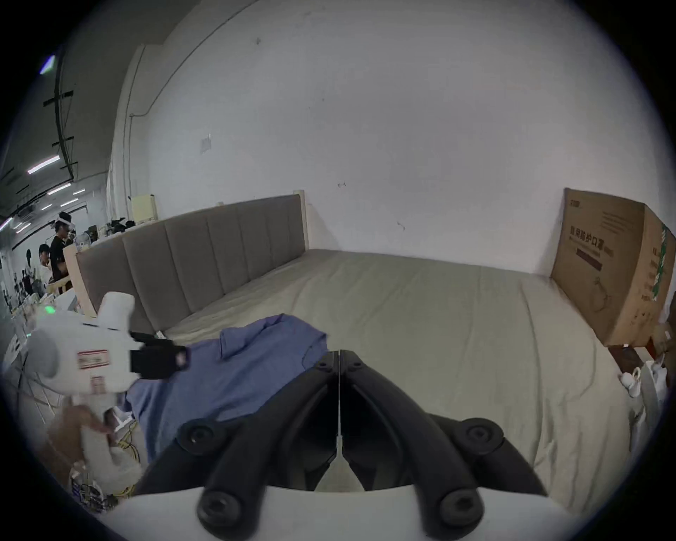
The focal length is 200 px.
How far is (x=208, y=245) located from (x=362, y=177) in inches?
31.58

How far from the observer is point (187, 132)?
1.394m

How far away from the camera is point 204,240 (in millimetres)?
615

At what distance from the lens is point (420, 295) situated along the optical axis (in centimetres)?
64.9

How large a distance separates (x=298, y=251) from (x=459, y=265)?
878 millimetres

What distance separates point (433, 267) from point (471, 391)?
0.653 metres

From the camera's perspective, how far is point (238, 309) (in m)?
0.626

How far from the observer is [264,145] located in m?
1.135

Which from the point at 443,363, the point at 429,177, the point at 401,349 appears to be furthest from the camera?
the point at 429,177

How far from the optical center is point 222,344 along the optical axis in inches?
17.23

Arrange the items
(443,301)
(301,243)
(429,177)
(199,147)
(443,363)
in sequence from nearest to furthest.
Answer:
(443,363) < (443,301) < (429,177) < (301,243) < (199,147)

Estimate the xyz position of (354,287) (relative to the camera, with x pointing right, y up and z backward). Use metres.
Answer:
(0.062, -0.060, -0.736)

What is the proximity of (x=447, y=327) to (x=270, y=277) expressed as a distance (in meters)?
0.731

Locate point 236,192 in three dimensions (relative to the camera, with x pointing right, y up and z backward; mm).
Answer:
(-814, 626, -1397)

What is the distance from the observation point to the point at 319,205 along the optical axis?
45.20 inches

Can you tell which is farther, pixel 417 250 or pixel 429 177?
pixel 417 250

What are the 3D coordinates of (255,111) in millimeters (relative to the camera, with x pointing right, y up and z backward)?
(-590, 1137, -1046)

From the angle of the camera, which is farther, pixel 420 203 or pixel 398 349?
pixel 420 203

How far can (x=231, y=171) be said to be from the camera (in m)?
1.335

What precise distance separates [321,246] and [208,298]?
2.469 feet

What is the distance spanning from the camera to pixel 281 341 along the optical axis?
0.483 m
